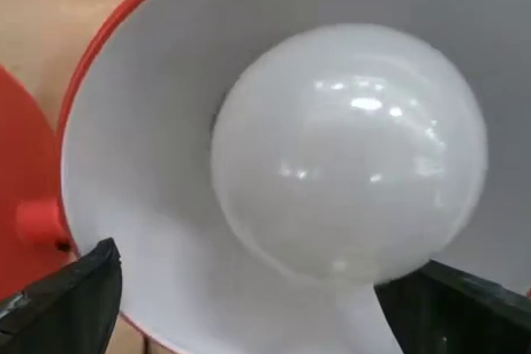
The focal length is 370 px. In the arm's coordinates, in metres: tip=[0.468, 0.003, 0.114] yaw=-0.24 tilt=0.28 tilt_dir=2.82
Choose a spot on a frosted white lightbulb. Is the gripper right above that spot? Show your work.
Frosted white lightbulb: pixel (353, 147)
Spot straight below the gripper: (285, 161)
Gap right in the picture ≈ 0.023 m
Gap up in the picture ≈ 0.041 m
Picture right, in the arm's axes = (cos(yaw), sin(yaw)) = (cos(-0.24), sin(-0.24)) = (0.971, -0.238)
Picture up, in the arm's axes = (-sin(yaw), cos(yaw)) = (0.238, 0.971)
Move = gap right × picture right + gap up × picture up = 0.023 × (0.971, -0.238) + 0.041 × (0.238, 0.971) = (0.032, 0.034) m
Goal = tip + move = (0.468, 0.003) + (0.032, 0.034) = (0.500, 0.037) m
Length of the move = √(0.032² + 0.034²) = 0.047 m
Lined up (within 0.02 m)? 0.047 ≥ 0.02, so no
